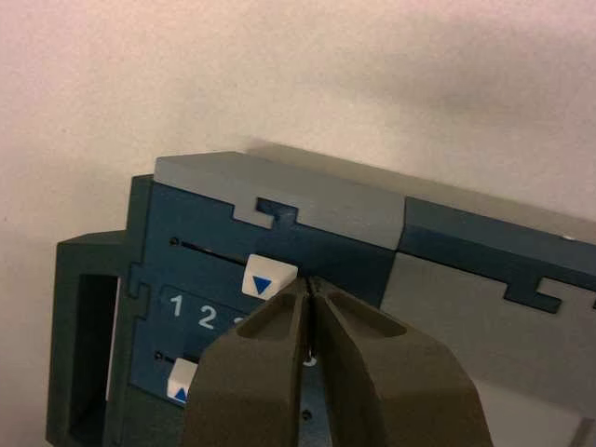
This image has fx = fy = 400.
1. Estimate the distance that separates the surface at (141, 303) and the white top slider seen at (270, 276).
2.6 in
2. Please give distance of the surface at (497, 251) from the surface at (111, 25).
10.0 in
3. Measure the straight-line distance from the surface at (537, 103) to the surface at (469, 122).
1.2 in
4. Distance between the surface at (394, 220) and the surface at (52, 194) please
10.2 in
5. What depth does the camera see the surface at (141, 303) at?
6.8 in
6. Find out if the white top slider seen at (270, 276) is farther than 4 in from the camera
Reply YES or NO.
YES
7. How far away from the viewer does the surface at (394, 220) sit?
5.5 in
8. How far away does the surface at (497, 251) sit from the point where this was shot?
5.2 in
